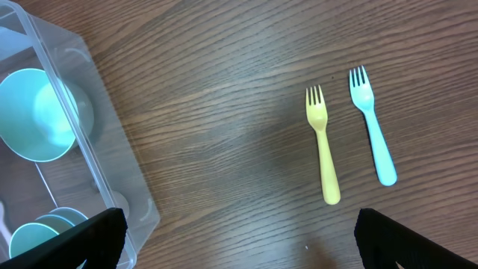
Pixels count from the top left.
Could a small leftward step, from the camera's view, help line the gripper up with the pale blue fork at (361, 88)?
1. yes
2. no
2
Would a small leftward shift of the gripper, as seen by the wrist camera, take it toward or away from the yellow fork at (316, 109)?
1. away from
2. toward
1
